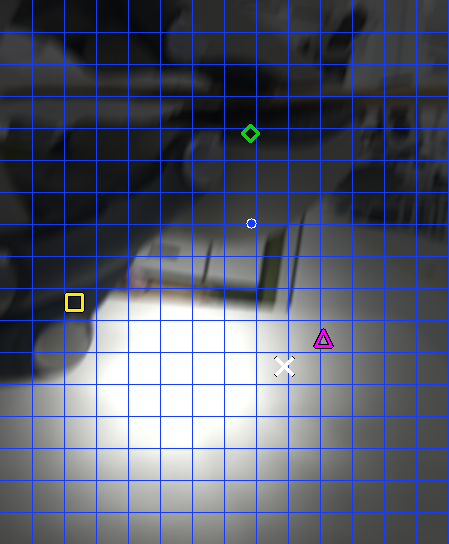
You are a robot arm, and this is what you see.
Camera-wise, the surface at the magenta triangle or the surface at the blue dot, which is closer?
The surface at the blue dot
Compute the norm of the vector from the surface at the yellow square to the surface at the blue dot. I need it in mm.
34 millimetres
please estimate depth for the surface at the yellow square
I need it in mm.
85 millimetres
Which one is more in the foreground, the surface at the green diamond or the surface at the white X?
The surface at the green diamond
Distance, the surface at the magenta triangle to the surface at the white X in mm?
105 millimetres
